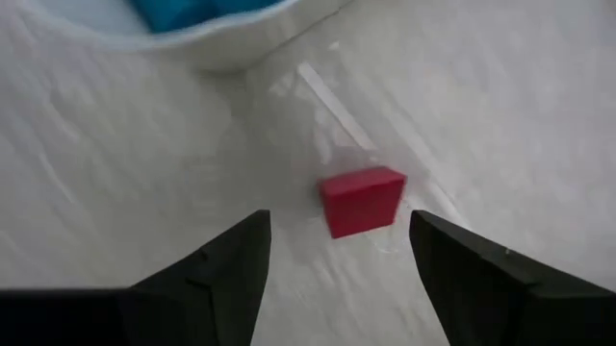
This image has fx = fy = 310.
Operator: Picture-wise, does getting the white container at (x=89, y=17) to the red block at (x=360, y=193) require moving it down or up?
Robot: Down
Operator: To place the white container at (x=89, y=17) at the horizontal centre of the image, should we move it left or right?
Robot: Right
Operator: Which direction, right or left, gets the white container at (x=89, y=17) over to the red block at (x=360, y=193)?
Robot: Right
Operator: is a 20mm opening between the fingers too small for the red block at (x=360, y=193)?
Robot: Yes
